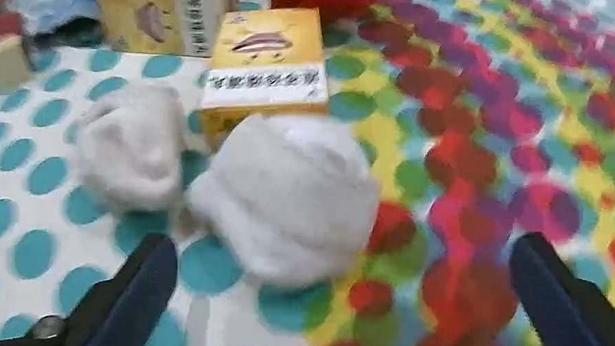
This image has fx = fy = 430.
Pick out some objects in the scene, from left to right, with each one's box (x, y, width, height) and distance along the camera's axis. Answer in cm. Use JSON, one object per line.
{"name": "white sock", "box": [76, 82, 108, 129], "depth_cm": 13.5}
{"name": "white sock", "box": [187, 115, 193, 173], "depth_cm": 11.7}
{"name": "yellow box", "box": [200, 9, 128, 139], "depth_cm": 18.4}

